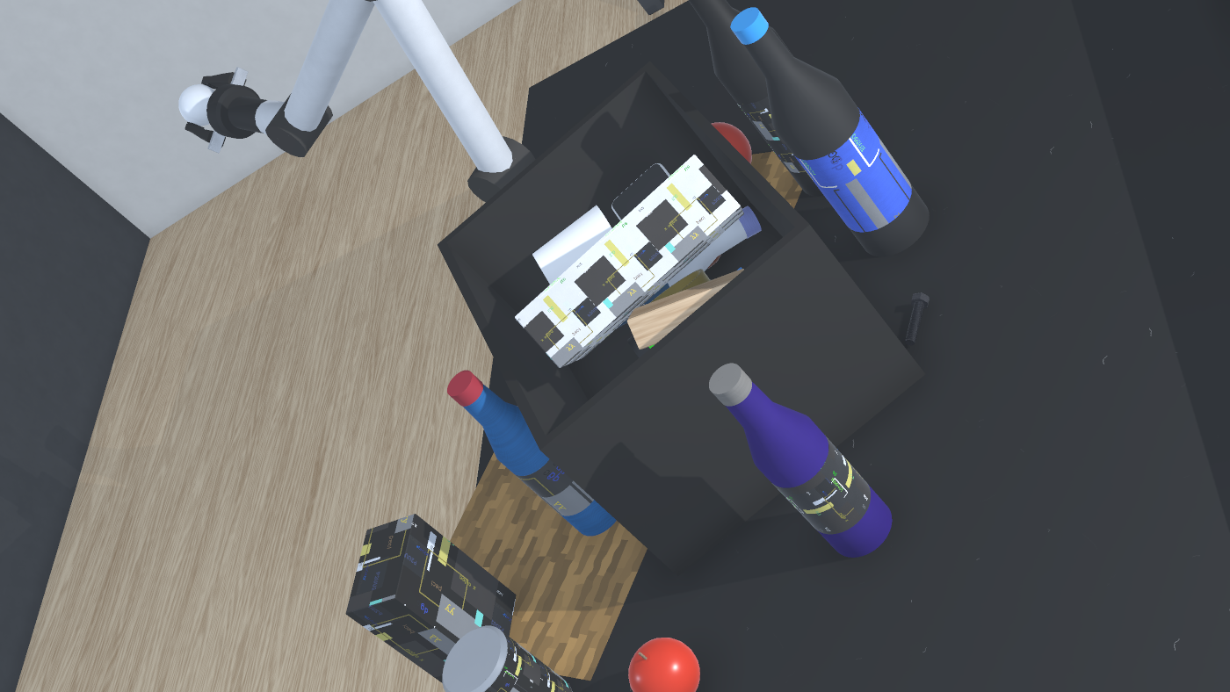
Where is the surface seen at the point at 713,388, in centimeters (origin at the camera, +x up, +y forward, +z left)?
(-3.4, 118.4, -7.8)

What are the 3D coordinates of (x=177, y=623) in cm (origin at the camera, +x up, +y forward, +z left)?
(-67.9, 364.1, 106.7)

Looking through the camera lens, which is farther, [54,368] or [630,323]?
[54,368]

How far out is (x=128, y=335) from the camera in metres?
4.856

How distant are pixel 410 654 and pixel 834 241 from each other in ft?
1.993

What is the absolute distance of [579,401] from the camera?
1.591 m

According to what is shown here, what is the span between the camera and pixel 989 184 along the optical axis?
1489mm

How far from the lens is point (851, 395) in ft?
4.490

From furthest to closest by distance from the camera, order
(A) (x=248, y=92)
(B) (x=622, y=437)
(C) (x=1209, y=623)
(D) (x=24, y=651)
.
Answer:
(D) (x=24, y=651)
(A) (x=248, y=92)
(B) (x=622, y=437)
(C) (x=1209, y=623)

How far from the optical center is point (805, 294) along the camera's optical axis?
1292 millimetres

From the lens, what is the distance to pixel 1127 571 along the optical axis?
113.9 cm

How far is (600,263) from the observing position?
1.318 m

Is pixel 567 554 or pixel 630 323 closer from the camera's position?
pixel 630 323

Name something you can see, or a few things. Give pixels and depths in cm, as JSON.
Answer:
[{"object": "bottle", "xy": [805, 466], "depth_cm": 121.8}, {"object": "ball", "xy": [195, 104], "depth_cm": 203.9}]

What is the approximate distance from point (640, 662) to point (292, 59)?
150.32 inches

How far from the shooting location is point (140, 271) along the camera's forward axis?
5.117 m

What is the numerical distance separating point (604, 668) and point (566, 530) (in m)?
0.190

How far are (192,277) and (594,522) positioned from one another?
361.5 cm
